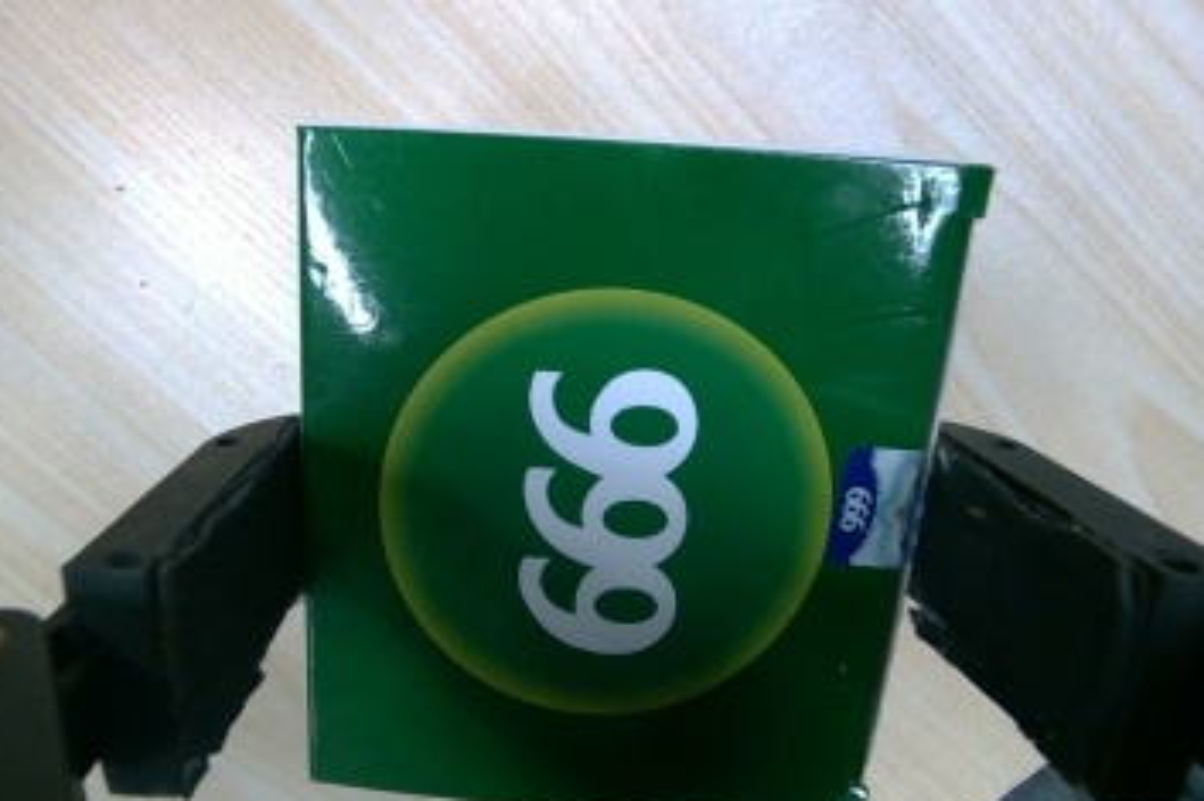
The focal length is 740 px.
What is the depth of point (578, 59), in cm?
14.8
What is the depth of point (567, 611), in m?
0.079
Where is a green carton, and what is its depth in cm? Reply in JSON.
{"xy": [629, 328], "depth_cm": 7.2}
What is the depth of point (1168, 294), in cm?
15.6
